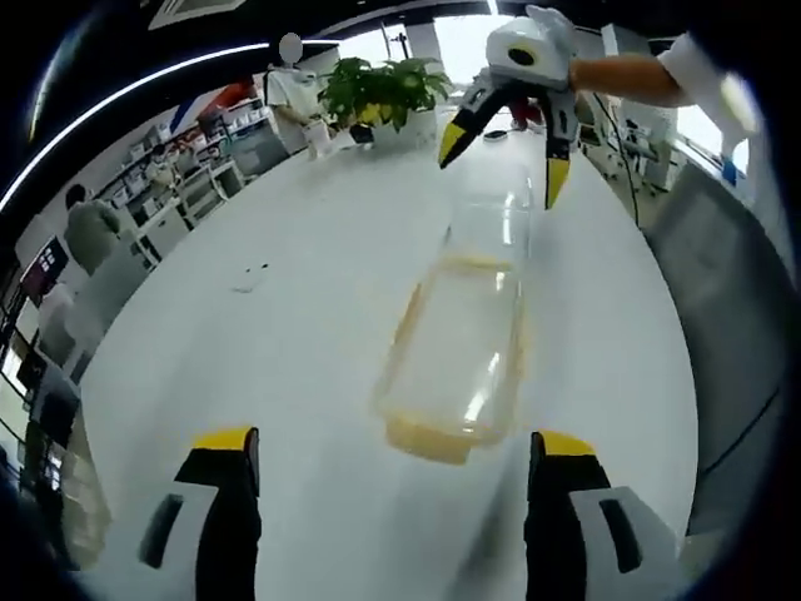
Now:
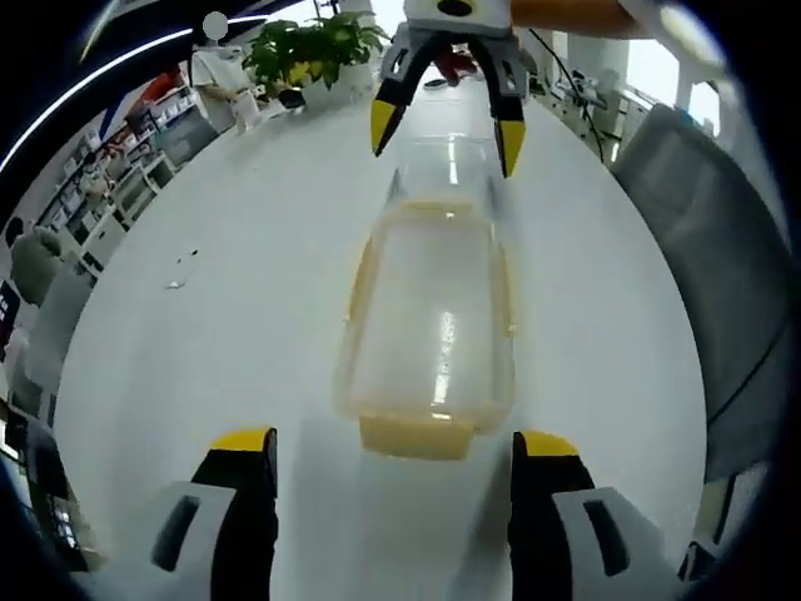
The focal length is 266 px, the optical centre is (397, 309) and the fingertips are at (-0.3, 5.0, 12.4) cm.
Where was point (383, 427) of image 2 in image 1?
[406, 431]
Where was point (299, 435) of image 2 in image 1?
[333, 435]
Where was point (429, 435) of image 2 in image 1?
[440, 442]
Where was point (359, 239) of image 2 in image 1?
[412, 277]
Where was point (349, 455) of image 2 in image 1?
[376, 455]
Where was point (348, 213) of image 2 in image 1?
[405, 256]
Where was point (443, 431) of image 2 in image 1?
[451, 439]
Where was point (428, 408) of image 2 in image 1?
[443, 420]
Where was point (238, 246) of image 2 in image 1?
[306, 267]
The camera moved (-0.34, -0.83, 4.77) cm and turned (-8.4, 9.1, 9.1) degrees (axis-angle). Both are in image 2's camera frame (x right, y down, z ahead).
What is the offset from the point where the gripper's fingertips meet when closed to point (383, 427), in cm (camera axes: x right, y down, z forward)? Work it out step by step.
Match in image 1: (406, 431)
Lens distortion: small
Without the rotation = (406, 431) rotated by (8.4, -9.1, -9.1) degrees = (380, 387)
Shift in y = 387 - 427 = -40 px
Pixels from centre = 387 - 309 = 78 px
Depth = (focal length * move down - pixels from centre * move ahead) / shift = (266 * (-0.83) - 78 * 4.77) / (-40) = (-220.78 - 372.06) / (-40) = -592.84 / (-40) = 14.8 cm
Right of the camera: about -0.8 cm
Down from the camera: about 7.0 cm
From the fingertips = (right, down, depth) - fingertips = (-0.8, 7.0, 14.8) - (-0.3, 5.0, 12.4) = (-0.5, 2.0, 2.4) cm
If I closed now, would that point be between the fingertips? no
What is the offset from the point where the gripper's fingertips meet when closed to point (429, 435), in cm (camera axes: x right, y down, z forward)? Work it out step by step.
Match in image 1: (440, 442)
Lens distortion: small
Without the rotation = (440, 442) rotated by (8.4, -9.1, -9.1) degrees = (412, 390)
Shift in y = 390 - 435 = -45 px
Pixels from centre = 390 - 309 = 81 px
Depth = (focal length * move down - pixels from centre * move ahead) / shift = (266 * (-0.83) - 81 * 4.77) / (-45) = (-220.78 - 386.37) / (-45) = -607.15 / (-45) = 13.5 cm
Right of the camera: about 1.8 cm
Down from the camera: about 6.9 cm
From the fingertips = (right, down, depth) - fingertips = (1.8, 6.9, 13.5) - (-0.3, 5.0, 12.4) = (2.1, 1.9, 1.1) cm
If I closed now, would that point be between the fingertips? no
